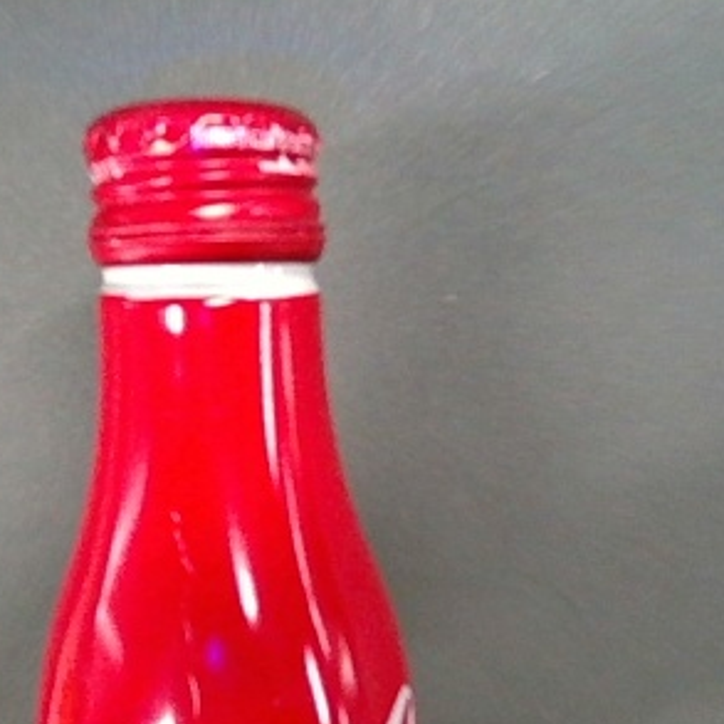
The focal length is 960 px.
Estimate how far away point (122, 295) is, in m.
0.115
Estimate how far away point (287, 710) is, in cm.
11.4
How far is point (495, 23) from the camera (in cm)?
17.0
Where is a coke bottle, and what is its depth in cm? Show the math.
Location: (226, 722)
Edge pixels: (63, 597), (384, 597)
Apparent span = 384 - 63 = 321 px
Real span ~ 4.1 cm
Depth = focal length * real span / apparent span = 960 * 4.1 / 321 = 12.3 cm
